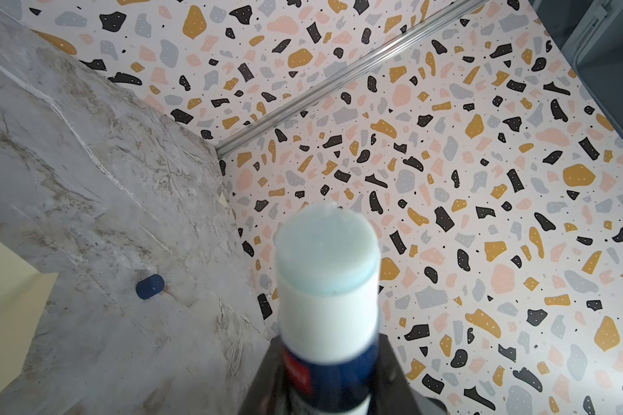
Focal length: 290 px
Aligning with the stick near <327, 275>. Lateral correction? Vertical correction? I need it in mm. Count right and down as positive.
[-1, -48]
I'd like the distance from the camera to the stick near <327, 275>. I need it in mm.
57
